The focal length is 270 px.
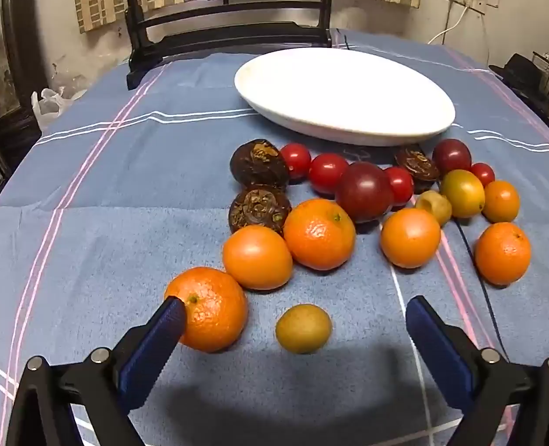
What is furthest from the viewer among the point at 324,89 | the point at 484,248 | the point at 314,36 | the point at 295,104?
the point at 314,36

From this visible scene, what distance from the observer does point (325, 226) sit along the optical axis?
0.145m

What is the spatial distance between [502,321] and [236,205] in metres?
0.201

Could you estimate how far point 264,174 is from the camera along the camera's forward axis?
0.177m

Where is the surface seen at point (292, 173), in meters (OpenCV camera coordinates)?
(0.013, -0.036, 0.195)

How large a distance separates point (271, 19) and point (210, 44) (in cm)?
71.6

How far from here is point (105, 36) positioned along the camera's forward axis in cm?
84.9

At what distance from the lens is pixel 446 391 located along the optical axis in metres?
0.061

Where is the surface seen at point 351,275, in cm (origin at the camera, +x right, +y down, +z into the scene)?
(4.7, 3.2, 15.7)

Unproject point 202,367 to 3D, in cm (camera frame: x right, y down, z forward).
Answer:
(-4.0, 7.7, 12.6)

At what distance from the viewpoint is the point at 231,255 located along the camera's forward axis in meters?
0.139

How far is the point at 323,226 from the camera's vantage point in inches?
5.72

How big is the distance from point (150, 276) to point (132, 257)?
0.93 inches

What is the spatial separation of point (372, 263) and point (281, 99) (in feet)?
0.712

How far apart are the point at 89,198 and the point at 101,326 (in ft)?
0.420

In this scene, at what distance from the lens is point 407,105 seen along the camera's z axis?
0.930ft

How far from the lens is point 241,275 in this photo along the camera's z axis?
0.139 m

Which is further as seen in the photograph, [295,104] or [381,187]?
[295,104]

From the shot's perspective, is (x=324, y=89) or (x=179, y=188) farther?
(x=324, y=89)

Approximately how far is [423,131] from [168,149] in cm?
23.4

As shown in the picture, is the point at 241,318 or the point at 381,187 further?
the point at 381,187

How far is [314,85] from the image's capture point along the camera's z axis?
1.016 feet

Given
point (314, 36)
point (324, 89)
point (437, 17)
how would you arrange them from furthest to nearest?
1. point (437, 17)
2. point (314, 36)
3. point (324, 89)
